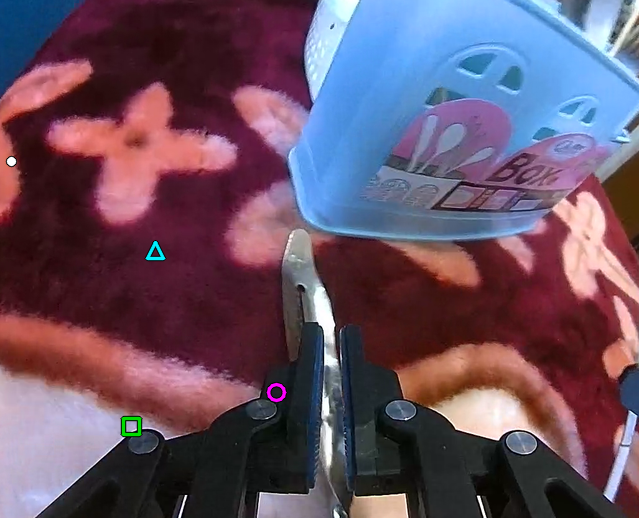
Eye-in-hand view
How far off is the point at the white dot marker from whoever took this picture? 0.141 m
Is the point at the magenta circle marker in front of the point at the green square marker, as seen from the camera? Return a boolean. true
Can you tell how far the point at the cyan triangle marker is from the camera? 0.148 m
